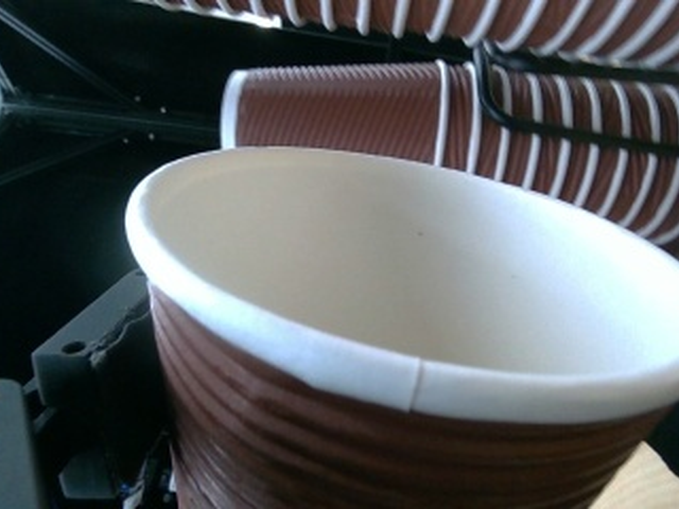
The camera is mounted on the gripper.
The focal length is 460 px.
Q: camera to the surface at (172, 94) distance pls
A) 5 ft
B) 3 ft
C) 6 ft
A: A)
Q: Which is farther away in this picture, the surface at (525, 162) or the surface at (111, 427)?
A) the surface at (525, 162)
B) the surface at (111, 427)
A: A)
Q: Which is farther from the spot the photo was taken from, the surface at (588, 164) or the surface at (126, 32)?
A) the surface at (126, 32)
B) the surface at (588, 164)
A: A)
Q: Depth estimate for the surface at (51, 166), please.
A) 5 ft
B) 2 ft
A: A)
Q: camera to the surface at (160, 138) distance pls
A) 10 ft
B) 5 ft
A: B)
